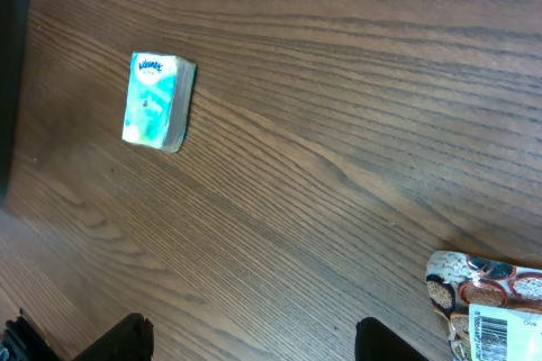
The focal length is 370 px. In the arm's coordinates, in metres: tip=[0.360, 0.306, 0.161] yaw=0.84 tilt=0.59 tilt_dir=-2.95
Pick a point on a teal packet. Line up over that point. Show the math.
Teal packet: pixel (161, 72)
Where the gripper would land: (381, 234)
Gap right in the image ≈ -0.168 m
Gap up in the image ≈ 0.118 m
Image right, in the arm's axes = (cos(yaw), sin(yaw)) = (cos(0.84), sin(0.84)) = (0.667, 0.745)
Image up, in the arm's axes = (-sin(yaw), cos(yaw)) = (-0.745, 0.667)
Move = gap right × image right + gap up × image up = -0.168 × (0.667, 0.745) + 0.118 × (-0.745, 0.667) = (-0.200, -0.046) m
New position = tip + move = (0.360, 0.306) + (-0.200, -0.046) = (0.160, 0.260) m
Length of the move = √((-0.200)² + (-0.046)²) = 0.205 m
Lined up before the move (within 0.02 m)? 0.205 ≥ 0.02, so no
